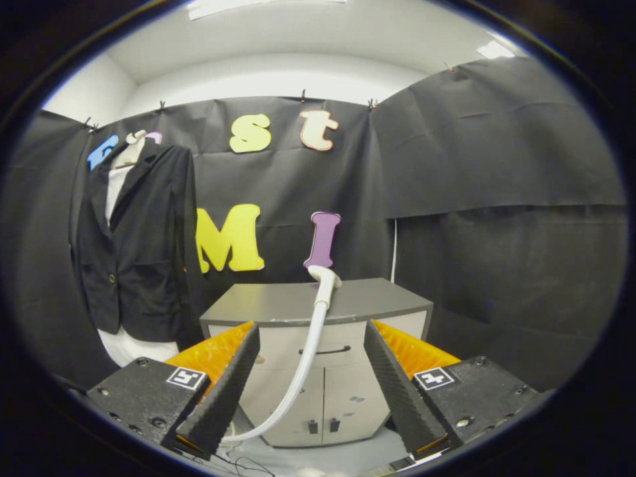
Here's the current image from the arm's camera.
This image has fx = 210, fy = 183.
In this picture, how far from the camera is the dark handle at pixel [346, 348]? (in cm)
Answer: Approximately 41.0cm.
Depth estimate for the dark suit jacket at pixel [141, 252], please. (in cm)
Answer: Approximately 39.4cm.
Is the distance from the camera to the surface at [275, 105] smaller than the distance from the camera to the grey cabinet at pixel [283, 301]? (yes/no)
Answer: No.
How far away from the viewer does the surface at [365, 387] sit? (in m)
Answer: Approximately 0.422m.
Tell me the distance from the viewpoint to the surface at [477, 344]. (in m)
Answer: Approximately 0.493m.
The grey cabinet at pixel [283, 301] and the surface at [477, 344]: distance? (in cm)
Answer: Approximately 69.9cm.
